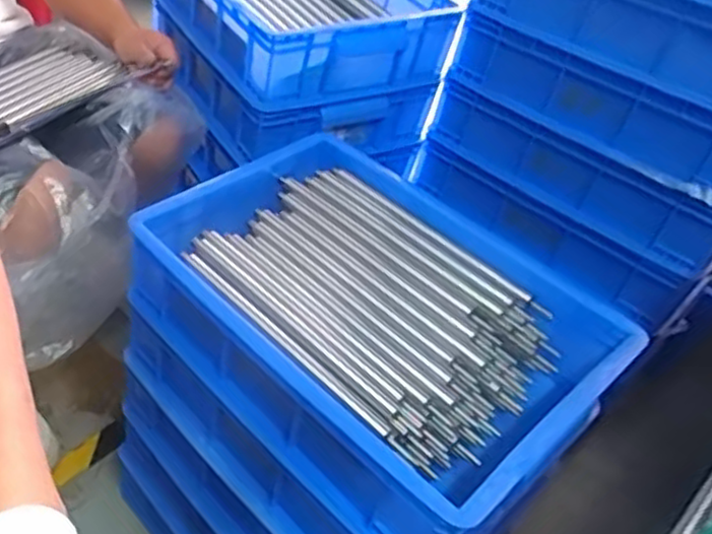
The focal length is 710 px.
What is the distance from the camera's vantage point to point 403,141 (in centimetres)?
107.4

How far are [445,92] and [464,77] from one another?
1.58 inches

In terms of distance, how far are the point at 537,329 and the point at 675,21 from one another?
0.381 metres

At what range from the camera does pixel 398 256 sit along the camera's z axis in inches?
30.27

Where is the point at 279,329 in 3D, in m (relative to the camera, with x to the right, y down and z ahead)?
(-0.072, 0.056, 0.652)

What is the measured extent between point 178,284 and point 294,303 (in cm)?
11.2

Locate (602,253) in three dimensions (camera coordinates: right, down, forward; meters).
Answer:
(0.307, -0.023, 1.031)

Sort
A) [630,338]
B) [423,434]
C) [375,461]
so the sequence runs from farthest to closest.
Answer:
[630,338], [423,434], [375,461]

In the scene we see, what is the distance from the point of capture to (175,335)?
2.341 feet

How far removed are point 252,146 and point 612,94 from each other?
0.436 meters

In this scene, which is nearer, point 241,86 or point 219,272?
point 219,272

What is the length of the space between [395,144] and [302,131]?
17.3 centimetres

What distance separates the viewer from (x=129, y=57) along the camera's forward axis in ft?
2.887

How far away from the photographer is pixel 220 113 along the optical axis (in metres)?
0.993

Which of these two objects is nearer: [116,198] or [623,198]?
[116,198]

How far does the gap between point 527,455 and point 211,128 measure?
63.3 cm

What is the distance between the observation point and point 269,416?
2.191 feet

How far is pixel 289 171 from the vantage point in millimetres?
822

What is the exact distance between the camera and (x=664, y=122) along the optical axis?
0.913 m

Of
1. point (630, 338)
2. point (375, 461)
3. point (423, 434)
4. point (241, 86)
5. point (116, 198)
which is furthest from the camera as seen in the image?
point (241, 86)

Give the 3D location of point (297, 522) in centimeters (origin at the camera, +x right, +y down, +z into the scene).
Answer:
(-6.3, 24.4, 71.5)

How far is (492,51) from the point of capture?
99.7 centimetres

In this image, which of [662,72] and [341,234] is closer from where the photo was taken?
[341,234]
